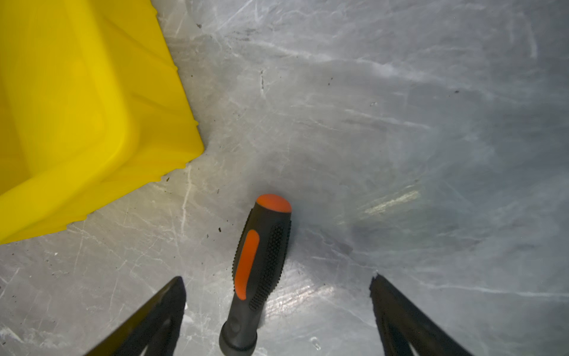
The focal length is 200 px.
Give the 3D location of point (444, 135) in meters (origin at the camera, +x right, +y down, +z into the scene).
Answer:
(0.101, -0.021, 0.122)

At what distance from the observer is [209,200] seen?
0.15m

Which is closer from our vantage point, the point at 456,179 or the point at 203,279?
the point at 456,179

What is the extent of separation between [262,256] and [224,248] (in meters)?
0.05

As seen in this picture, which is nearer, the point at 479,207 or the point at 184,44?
the point at 479,207

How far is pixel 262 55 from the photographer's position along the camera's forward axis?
142 millimetres

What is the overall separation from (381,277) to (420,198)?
0.06m

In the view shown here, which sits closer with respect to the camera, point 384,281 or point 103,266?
point 384,281

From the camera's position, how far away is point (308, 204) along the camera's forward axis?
0.14 metres

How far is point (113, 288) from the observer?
16.8cm

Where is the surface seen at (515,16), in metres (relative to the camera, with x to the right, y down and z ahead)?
(0.138, -0.085, 0.116)

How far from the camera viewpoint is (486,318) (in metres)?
0.12

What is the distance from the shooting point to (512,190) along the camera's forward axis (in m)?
0.12

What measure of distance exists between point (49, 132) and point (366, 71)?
10.35 inches

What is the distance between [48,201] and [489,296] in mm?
232

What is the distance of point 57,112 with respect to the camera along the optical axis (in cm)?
17.3

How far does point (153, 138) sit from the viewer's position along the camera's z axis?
0.10 metres

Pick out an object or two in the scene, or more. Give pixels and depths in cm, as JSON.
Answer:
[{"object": "table", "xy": [400, 123], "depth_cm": 12.6}, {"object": "screwdriver", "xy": [261, 262], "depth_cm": 11.6}, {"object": "bin", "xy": [107, 172], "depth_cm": 8.2}]
